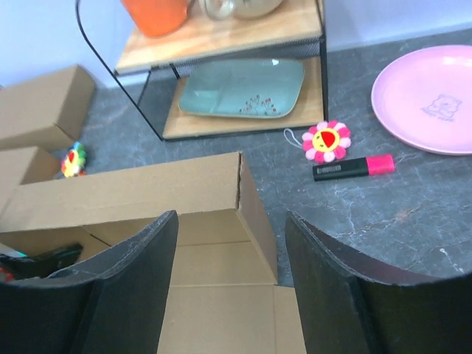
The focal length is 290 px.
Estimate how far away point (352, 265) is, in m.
0.08
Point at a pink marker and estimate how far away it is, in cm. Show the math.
Position in the image: (353, 167)
Edges: (312, 172), (394, 163)
Apparent size = √((394 - 312)² + (172 - 163)²) = 82 px
Physical size ≈ 10.7 cm
Depth = focal length · physical size / apparent size = 290 · 10.7 / 82 = 37.8 cm
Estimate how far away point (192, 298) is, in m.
0.38
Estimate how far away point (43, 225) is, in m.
0.28
